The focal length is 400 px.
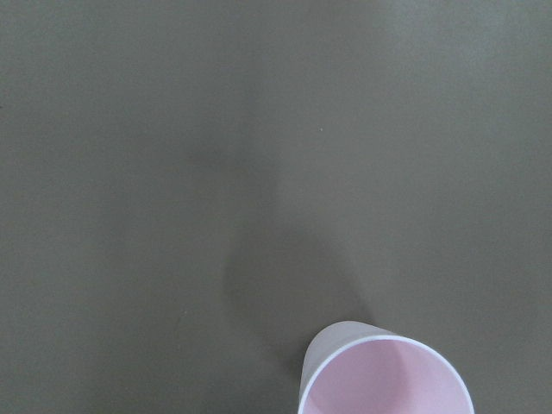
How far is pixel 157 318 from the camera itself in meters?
0.251

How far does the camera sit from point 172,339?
0.821 ft

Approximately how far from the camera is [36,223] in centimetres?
25.5

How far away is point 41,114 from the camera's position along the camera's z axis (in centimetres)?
26.1

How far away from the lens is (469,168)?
263 mm

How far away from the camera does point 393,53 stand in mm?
268

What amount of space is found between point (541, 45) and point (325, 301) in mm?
226

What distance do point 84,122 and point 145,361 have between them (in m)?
0.157

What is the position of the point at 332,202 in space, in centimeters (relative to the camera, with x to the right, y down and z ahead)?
(3.6, -0.5, 25.9)

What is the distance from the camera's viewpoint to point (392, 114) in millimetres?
265

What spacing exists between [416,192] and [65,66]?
0.244m

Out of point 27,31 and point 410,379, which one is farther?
point 27,31

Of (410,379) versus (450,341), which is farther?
(450,341)

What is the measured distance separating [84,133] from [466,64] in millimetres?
256

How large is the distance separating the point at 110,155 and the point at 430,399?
0.773 ft

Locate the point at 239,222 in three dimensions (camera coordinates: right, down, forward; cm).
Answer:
(-2.4, 0.9, 25.7)

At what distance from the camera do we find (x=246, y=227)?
25.7 cm

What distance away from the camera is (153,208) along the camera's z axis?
25.7 centimetres

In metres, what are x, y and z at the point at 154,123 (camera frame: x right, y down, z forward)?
(-0.079, -0.056, 0.261)

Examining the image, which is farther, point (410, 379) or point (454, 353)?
point (454, 353)

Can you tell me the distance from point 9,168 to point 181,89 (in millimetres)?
122
